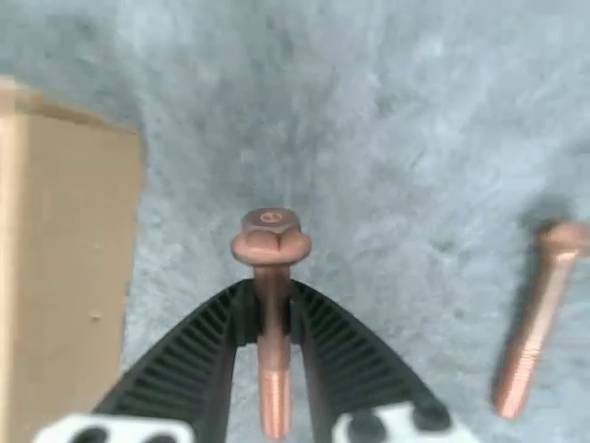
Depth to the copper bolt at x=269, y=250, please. 10.7 centimeters
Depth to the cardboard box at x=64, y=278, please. 12.9 centimeters
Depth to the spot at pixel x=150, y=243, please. 17.0 centimeters
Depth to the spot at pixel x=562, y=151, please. 14.8 centimeters
